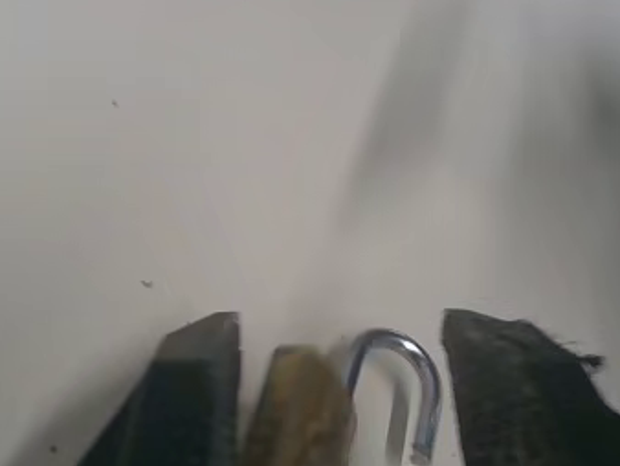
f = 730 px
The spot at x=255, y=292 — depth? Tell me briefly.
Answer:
The estimated depth of the spot at x=255, y=292 from the camera is 5.3 inches.
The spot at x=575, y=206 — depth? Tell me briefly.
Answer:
The estimated depth of the spot at x=575, y=206 from the camera is 8.7 inches.
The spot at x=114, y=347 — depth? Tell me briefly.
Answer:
The estimated depth of the spot at x=114, y=347 from the camera is 4.5 inches.
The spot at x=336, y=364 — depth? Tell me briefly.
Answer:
The estimated depth of the spot at x=336, y=364 from the camera is 5.2 inches.
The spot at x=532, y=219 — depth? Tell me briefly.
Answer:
The estimated depth of the spot at x=532, y=219 from the camera is 8.0 inches.
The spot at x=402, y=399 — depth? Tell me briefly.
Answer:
The estimated depth of the spot at x=402, y=399 from the camera is 5.4 inches.
